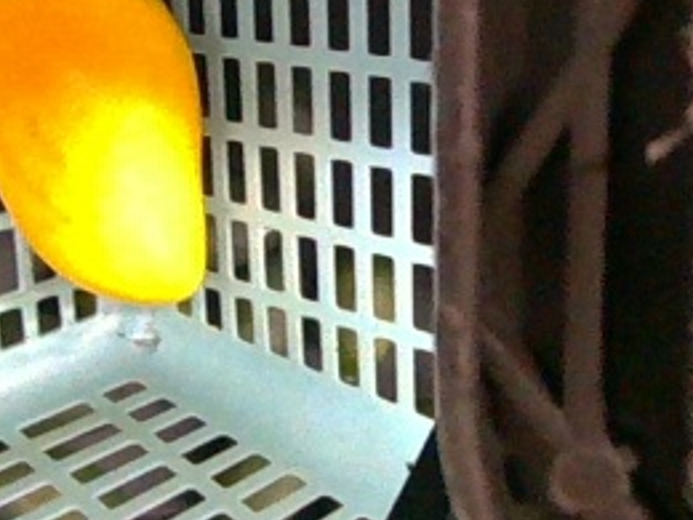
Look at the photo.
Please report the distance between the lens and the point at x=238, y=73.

Roughly 33.1 cm from the viewpoint.

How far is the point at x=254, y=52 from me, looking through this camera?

32.6 cm or so.

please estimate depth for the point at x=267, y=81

Around 32.6 cm.

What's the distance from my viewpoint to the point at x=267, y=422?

It's roughly 34.7 cm from the lens.

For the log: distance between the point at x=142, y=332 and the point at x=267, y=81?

approx 10.5 cm

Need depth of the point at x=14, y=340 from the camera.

I'd say 36.3 cm.

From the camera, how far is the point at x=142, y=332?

Roughly 37.9 cm from the viewpoint.

